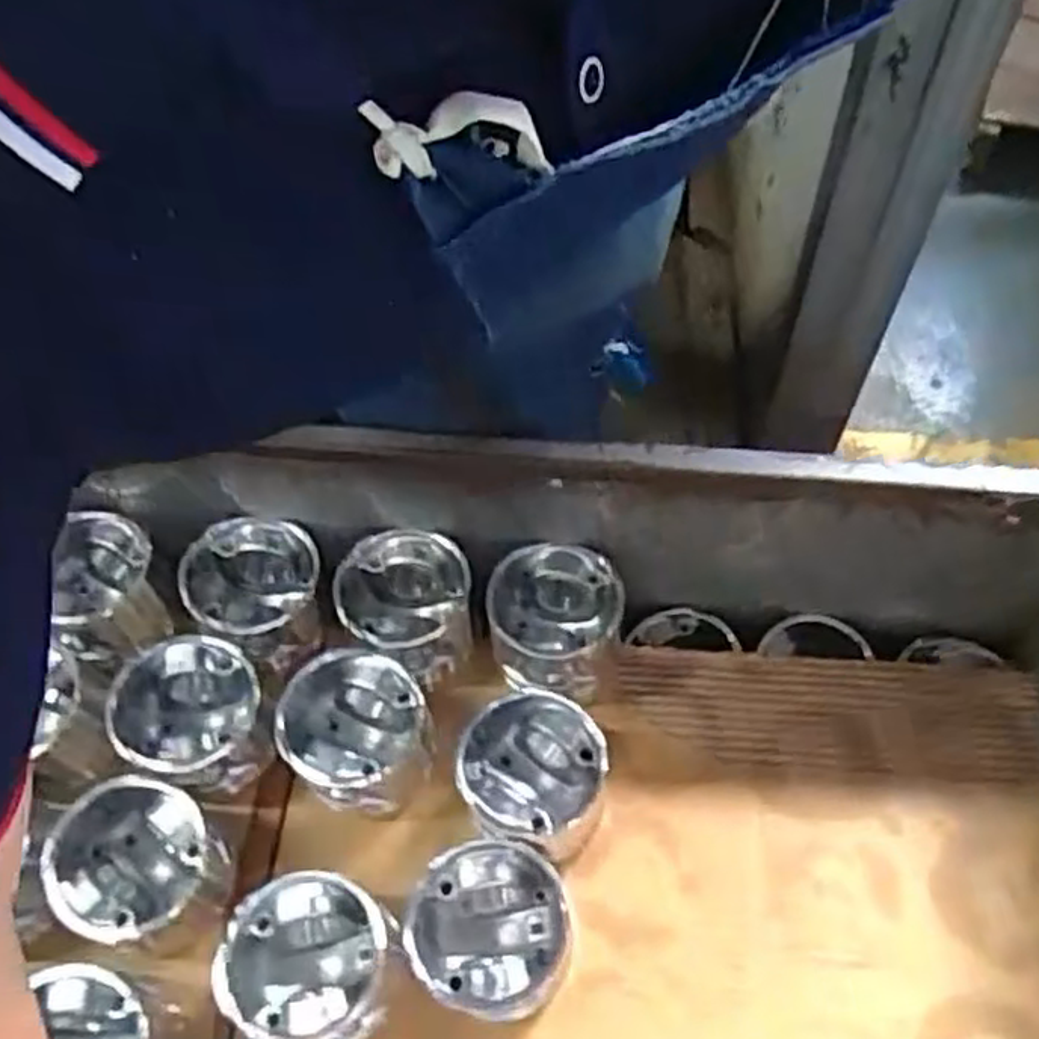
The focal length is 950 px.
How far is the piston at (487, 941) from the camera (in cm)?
58.5
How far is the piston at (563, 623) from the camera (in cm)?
68.5
